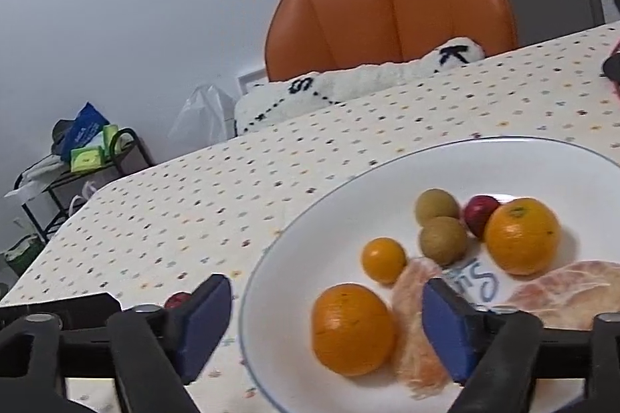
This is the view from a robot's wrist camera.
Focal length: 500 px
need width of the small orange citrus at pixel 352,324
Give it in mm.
Approximately 37 mm
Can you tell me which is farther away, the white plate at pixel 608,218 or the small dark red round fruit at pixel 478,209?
The small dark red round fruit
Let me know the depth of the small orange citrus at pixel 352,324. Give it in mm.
Approximately 210 mm
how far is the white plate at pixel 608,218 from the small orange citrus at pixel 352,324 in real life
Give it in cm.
Approximately 13.4 cm
